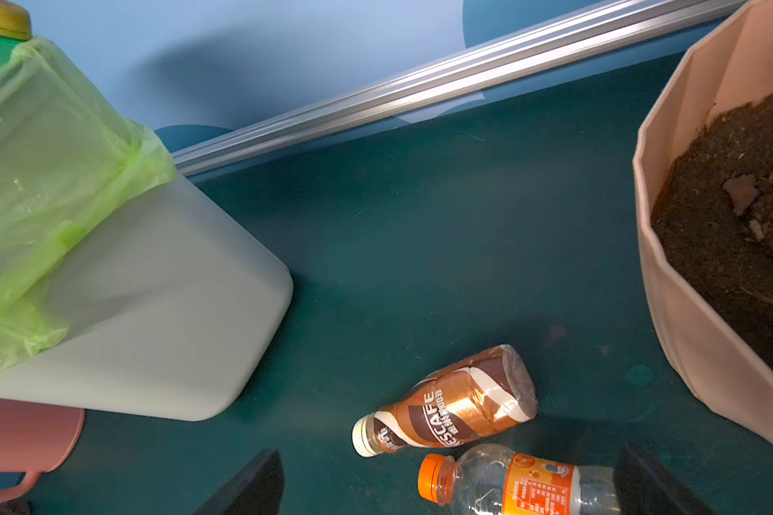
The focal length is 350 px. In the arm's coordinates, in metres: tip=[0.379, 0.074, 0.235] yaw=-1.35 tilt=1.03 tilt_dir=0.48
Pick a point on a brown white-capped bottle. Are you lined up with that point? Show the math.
Brown white-capped bottle: at (448, 406)
Going straight down, the gripper lands at: (532, 475)
Gap right in the image ≈ -0.055 m
Gap up in the image ≈ 0.043 m
Image right, in the arm's axes = (cos(yaw), sin(yaw)) = (cos(-1.35), sin(-1.35)) = (0.219, -0.976)
Image up, in the arm's axes = (-sin(yaw), cos(yaw)) = (0.976, 0.219)
Move = gap right · image right + gap up · image up = -0.055 · (0.219, -0.976) + 0.043 · (0.976, 0.219) = (0.030, 0.063) m
Target = tip + move = (0.379, 0.074) + (0.030, 0.063) = (0.409, 0.137) m
Length of the move = √(0.030² + 0.063²) = 0.070 m
Lined up (within 0.02 m)? 0.070 ≥ 0.02, so no
